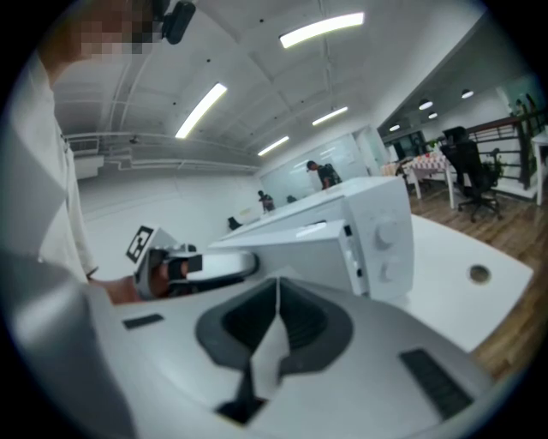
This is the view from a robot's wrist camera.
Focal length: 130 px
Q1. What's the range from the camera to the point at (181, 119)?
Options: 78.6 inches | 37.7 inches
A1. 78.6 inches

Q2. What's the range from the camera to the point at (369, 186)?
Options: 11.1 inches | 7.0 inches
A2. 7.0 inches

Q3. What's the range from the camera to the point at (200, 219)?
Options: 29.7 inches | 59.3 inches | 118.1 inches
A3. 118.1 inches

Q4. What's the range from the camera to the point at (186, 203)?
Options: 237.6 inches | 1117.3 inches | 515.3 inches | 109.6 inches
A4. 109.6 inches

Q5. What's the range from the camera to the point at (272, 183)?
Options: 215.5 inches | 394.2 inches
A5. 215.5 inches

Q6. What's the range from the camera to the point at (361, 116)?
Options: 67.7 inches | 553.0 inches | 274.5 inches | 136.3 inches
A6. 136.3 inches

